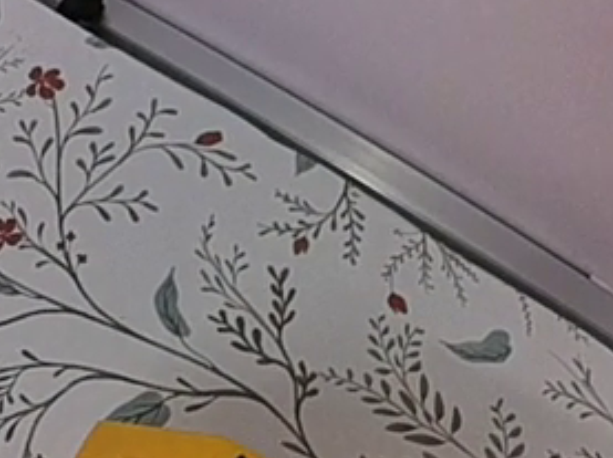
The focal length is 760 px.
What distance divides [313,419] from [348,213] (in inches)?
3.42

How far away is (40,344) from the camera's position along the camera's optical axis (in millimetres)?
260

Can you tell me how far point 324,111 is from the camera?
34.7cm

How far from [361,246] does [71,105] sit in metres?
0.14

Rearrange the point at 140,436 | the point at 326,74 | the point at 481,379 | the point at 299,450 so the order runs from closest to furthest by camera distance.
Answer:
the point at 140,436 → the point at 299,450 → the point at 481,379 → the point at 326,74

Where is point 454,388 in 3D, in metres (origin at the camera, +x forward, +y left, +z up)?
(0.275, -0.055, -0.060)

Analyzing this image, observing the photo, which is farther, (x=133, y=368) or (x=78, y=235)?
(x=78, y=235)

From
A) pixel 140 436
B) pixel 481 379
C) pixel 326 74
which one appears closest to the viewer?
pixel 140 436

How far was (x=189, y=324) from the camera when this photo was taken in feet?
0.89

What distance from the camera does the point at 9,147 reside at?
11.74 inches

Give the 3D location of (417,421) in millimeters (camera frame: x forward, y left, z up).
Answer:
(266, -40, -70)

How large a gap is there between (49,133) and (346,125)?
133mm

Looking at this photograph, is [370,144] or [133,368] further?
[370,144]

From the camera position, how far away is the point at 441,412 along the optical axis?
0.883ft

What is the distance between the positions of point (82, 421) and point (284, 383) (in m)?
0.07

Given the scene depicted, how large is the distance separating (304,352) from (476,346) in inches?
2.66

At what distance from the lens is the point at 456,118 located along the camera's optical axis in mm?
305

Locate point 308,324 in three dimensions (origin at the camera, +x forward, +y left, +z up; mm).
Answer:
(279, -1, -35)

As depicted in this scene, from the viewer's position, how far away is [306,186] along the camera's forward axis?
30.9cm

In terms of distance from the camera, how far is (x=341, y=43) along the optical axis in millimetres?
311

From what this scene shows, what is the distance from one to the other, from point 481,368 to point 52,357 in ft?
0.53

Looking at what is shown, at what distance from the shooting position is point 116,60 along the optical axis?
1.075ft

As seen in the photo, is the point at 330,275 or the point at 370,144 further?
the point at 370,144
